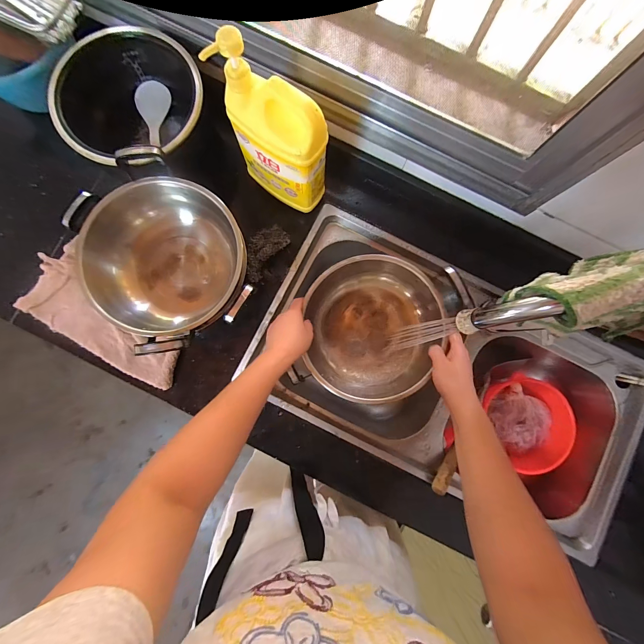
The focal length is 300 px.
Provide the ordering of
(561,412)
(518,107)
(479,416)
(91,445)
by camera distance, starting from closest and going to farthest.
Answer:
(479,416)
(518,107)
(561,412)
(91,445)

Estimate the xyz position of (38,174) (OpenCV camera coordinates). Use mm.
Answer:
(-551, -287, 585)

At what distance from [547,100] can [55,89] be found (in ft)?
2.68

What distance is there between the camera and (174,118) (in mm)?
582

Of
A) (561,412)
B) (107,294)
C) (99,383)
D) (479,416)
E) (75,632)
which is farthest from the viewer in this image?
(99,383)

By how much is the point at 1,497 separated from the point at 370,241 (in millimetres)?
1700

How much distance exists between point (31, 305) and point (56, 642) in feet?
1.96

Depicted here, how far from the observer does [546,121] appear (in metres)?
0.54

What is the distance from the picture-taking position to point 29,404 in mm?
1169

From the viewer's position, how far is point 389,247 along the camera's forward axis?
0.61 metres

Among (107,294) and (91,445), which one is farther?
(91,445)

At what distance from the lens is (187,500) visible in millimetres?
299

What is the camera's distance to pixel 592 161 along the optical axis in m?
0.38

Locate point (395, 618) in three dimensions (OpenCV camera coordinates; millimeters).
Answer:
(61, 246, 250)

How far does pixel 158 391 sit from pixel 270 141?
46.3 cm

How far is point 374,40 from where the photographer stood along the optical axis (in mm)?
558

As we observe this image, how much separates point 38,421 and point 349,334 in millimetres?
1389

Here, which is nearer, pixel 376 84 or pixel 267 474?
pixel 376 84

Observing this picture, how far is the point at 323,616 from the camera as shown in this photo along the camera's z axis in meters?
0.23

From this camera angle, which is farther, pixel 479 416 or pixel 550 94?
pixel 550 94

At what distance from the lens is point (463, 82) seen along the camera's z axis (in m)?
0.55

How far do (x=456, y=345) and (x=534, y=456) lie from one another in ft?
1.34

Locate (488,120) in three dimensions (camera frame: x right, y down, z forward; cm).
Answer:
(29.4, -35.7, 53.2)
